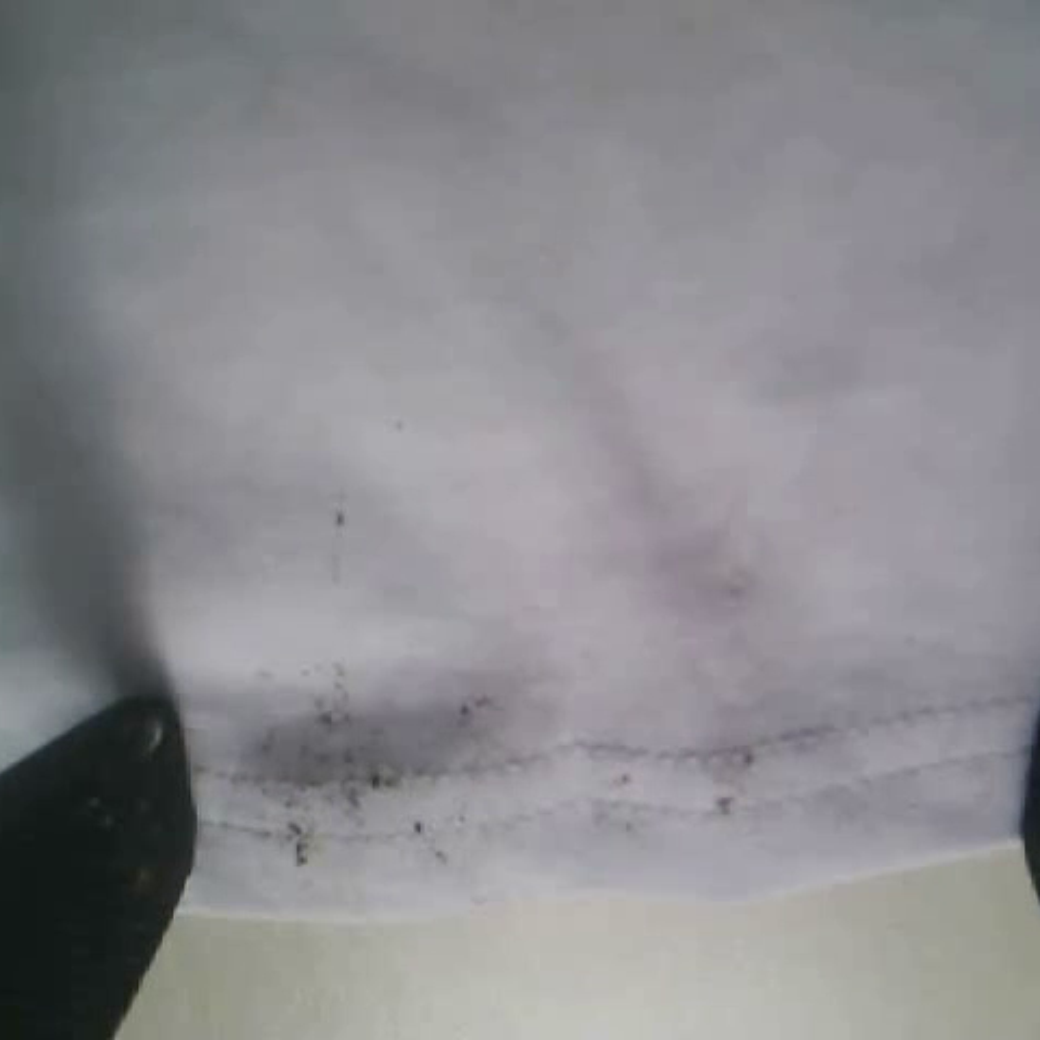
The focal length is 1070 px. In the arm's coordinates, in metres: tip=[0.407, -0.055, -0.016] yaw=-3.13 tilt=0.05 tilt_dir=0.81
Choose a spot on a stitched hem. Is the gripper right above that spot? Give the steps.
Stitched hem: at (609, 804)
Going straight down, the gripper lands at: (619, 765)
Offset right in the image ≈ 0.000 m
Offset up in the image ≈ -0.005 m
Image right, in the arm's axes = (cos(yaw), sin(yaw)) = (cos(-3.13), sin(-3.13)) = (-1.000, -0.012)
Image up, in the arm's axes = (-sin(yaw), cos(yaw)) = (0.012, -1.000)
Move = offset right × image right + offset up × image up = 0.000 × (-1.000, -0.012) + (-0.005) × (0.012, -1.000) = (0.000, 0.005) m
Goal = tip + move = (0.407, -0.055) + (0.000, 0.005) = (0.407, -0.050) m
Distance to move = √(0.000² + 0.005²) = 0.005 m
Lined up (within 0.02 m)? 0.005 < 0.02, so yes
